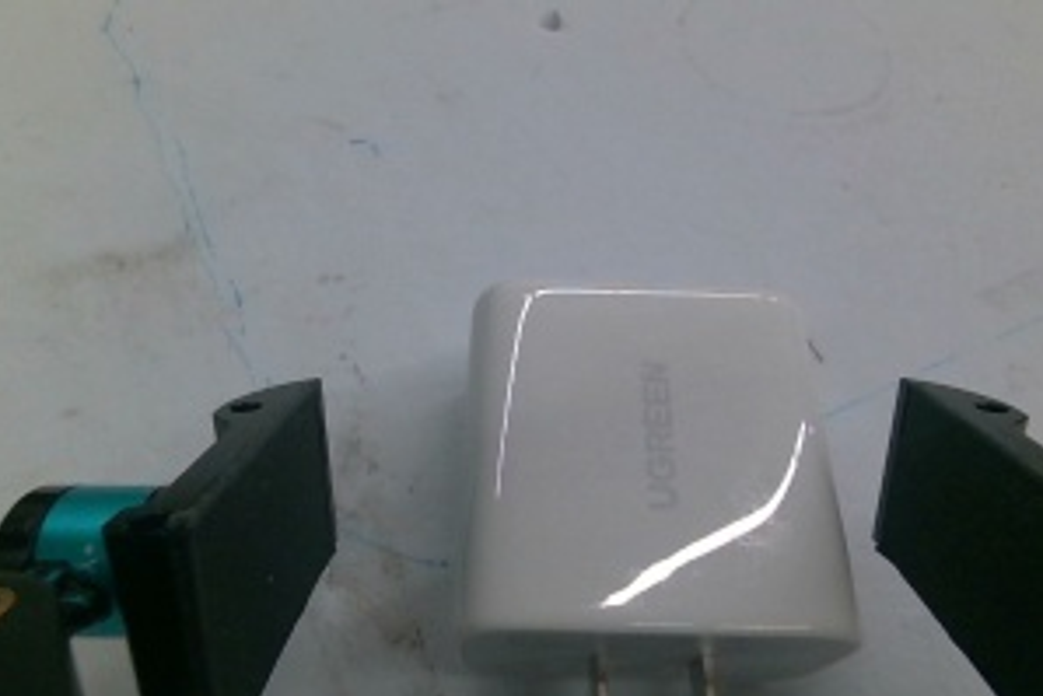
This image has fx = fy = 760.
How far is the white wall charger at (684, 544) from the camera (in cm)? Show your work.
Physical size ≈ 4.3 cm
Edge pixels: (471, 531), (848, 554)
Size in the image = √((848 - 471)² + (554 - 531)²) = 378 px
Distance = focal length × physical size / size in the image = 760 × 4.3 / 378 = 8.6 cm
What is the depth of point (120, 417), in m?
0.120
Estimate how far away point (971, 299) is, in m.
0.142
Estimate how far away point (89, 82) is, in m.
0.159
